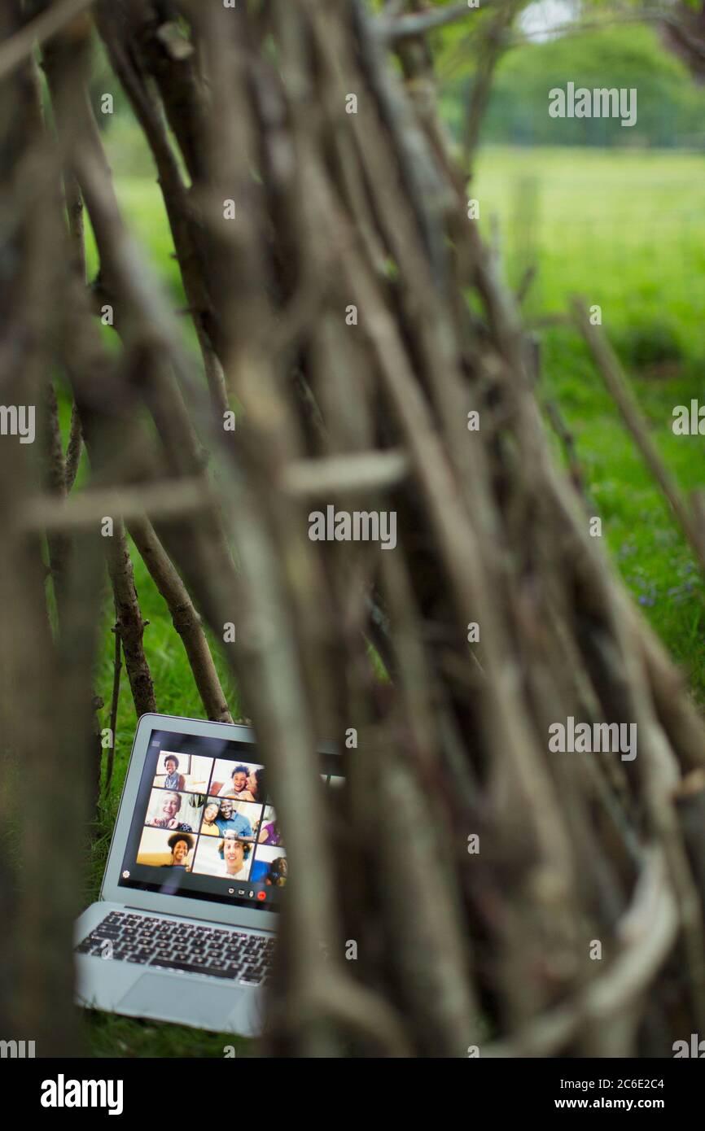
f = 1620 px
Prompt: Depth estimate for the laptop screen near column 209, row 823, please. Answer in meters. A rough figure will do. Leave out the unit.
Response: 1.7

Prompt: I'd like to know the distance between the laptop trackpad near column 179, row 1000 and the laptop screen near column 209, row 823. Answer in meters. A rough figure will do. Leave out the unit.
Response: 0.2

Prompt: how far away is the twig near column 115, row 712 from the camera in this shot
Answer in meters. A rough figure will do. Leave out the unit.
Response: 1.9

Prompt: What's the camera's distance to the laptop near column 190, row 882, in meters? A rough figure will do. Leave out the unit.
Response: 1.6

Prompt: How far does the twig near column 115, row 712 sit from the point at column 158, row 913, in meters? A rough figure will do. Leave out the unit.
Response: 0.3

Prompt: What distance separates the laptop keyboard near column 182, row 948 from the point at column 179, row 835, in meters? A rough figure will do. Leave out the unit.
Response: 0.1

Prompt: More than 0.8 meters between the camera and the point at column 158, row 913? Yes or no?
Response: Yes.

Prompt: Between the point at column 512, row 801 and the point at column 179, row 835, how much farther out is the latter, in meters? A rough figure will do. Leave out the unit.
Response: 0.5

